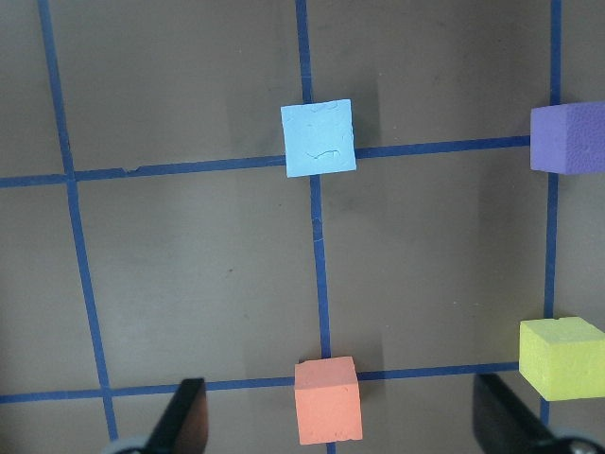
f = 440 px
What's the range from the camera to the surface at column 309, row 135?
370 millimetres.
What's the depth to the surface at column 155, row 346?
Roughly 471 millimetres from the viewpoint.
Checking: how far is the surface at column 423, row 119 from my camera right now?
Around 424 millimetres.
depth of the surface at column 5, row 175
Roughly 439 millimetres.
